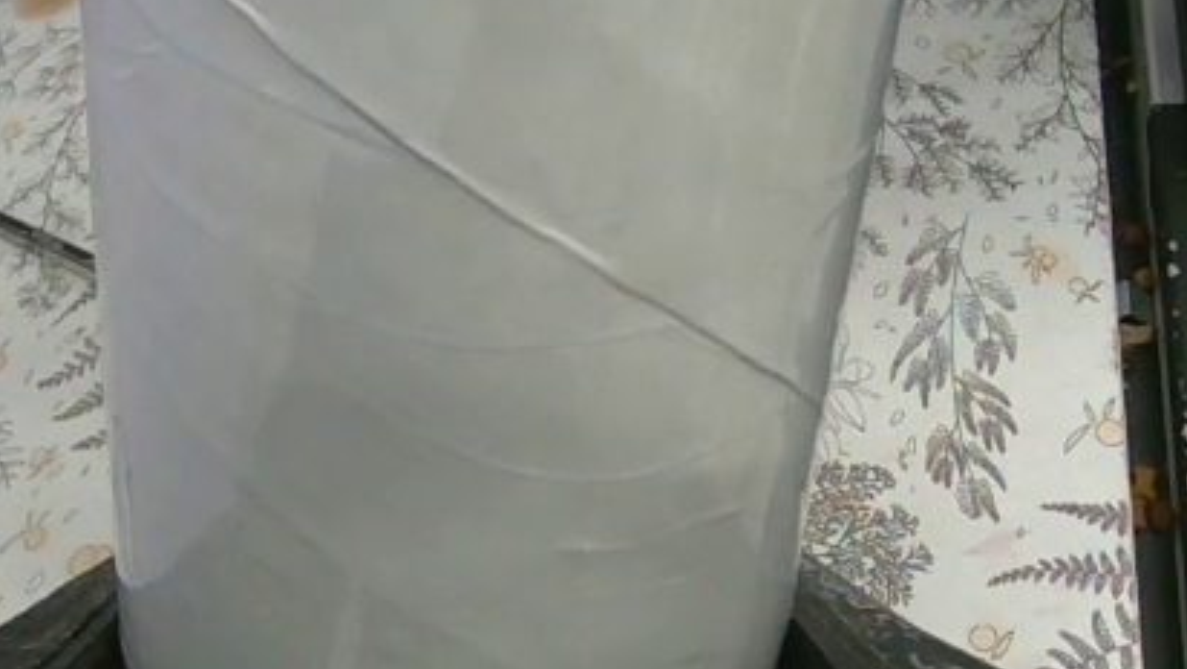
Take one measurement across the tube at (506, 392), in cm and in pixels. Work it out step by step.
Physical span ~ 5.3 cm
Edge pixels: (110, 392), (822, 392)
Apparent span = 822 - 110 = 712 px
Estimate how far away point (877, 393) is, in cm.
37.6
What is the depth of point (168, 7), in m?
0.076
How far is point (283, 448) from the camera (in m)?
0.082
